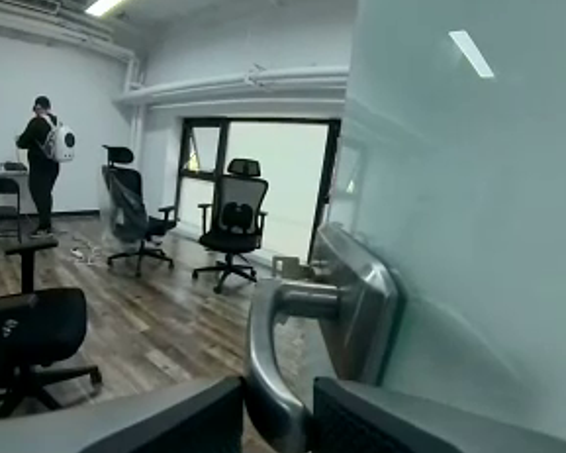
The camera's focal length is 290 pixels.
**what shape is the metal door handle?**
a curved, bent lever

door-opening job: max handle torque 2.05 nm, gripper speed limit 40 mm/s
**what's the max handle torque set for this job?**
the max handle torque is 2.05 nm.

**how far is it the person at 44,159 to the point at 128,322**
242cm.

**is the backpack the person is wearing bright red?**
no, the backpack is white with some dark spots.

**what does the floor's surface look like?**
it has a wood-grain plank pattern in mixed browns.

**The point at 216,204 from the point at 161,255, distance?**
75cm.

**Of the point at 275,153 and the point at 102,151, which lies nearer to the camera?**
The point at 275,153.

